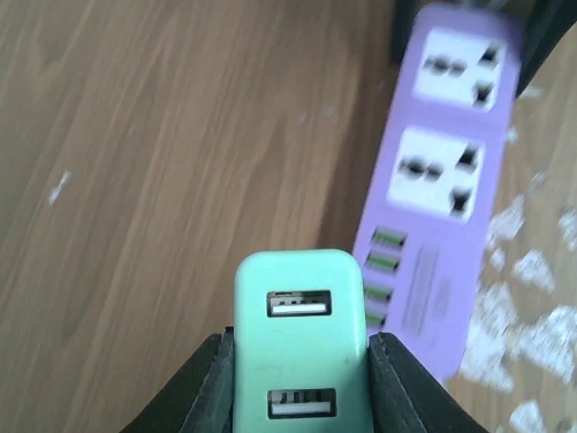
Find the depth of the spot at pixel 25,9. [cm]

~27.7 cm.

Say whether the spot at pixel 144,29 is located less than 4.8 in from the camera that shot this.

No.

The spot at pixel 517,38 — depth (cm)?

~18.9 cm.

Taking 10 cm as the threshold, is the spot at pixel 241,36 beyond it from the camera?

Yes.

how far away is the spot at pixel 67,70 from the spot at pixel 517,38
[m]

~0.239 m.

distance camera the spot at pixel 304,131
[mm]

~229 mm.

